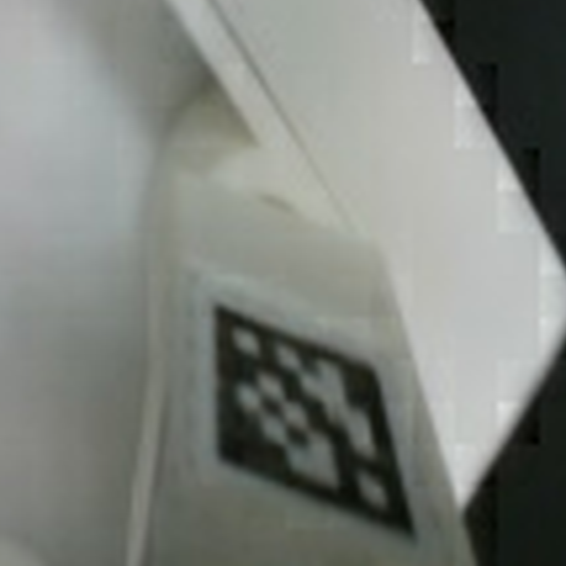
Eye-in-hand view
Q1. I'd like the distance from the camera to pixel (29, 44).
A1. 143 millimetres

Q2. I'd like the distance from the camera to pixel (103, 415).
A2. 160 millimetres

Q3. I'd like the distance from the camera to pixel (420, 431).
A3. 99 millimetres

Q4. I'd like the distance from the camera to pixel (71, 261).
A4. 153 millimetres

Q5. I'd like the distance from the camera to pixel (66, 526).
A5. 163 millimetres

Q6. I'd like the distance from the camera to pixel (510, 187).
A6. 135 millimetres

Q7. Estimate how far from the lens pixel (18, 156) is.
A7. 147 millimetres

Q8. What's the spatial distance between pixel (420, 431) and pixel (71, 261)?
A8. 78 millimetres

